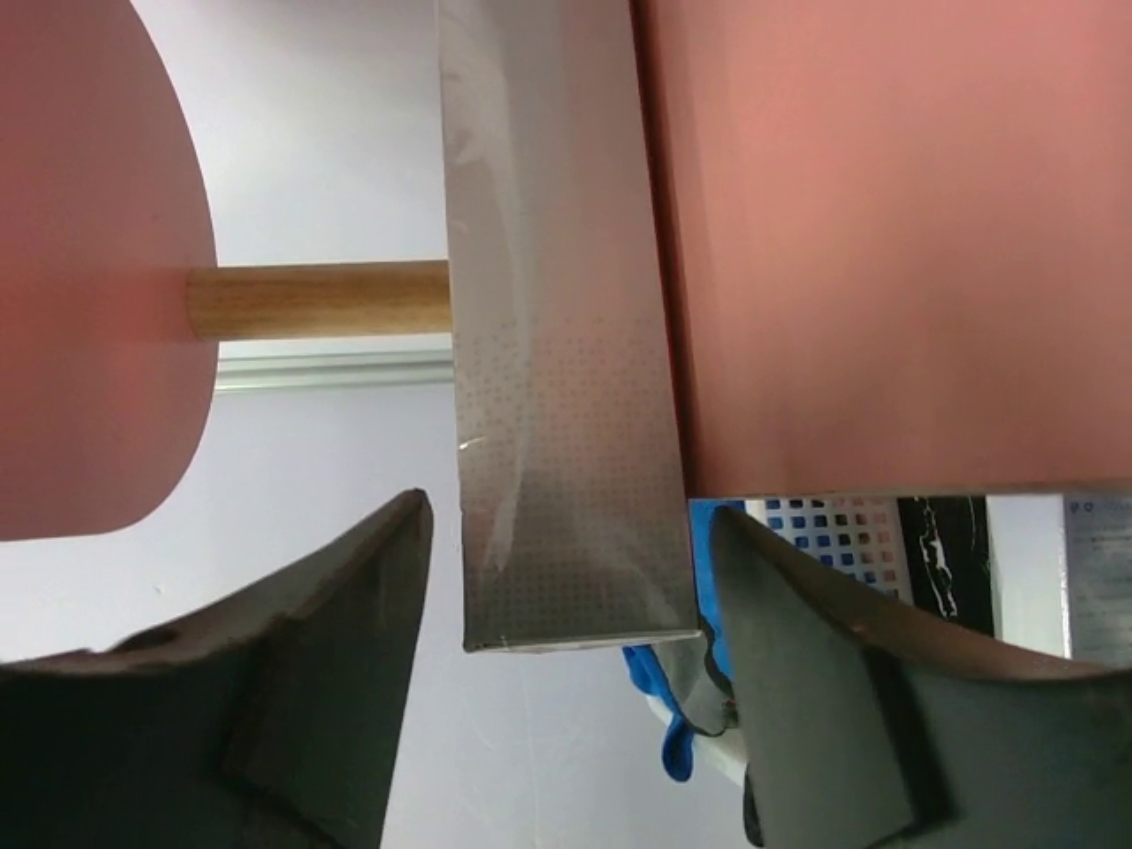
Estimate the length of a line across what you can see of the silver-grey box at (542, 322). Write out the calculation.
True size ≈ 3.8 cm
Edges: (455, 326), (664, 317)
Size in the image = √((664 - 455)² + (326 - 317)²) = 209 px
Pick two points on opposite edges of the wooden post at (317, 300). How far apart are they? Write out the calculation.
True size ≈ 2.8 cm
Edges: (317, 266), (319, 337)
Size in the image = √((319 - 317)² + (337 - 266)²) = 71 px
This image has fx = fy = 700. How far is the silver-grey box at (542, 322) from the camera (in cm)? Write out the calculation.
Depth = focal length × true size / size in the image = 700 × 3.8 / 209 = 12.7 cm
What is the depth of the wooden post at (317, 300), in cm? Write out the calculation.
Depth = focal length × true size / size in the image = 700 × 2.8 / 71 = 27.6 cm
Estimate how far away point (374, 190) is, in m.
0.418
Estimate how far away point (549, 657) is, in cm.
71.8
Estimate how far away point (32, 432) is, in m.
0.170
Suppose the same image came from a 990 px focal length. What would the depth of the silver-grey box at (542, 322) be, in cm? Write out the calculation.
Depth = focal length × true size / size in the image = 990 × 3.8 / 209 = 18.0 cm
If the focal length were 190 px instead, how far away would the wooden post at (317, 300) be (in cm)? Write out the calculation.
Depth = focal length × true size / size in the image = 190 × 2.8 / 71 = 7.5 cm
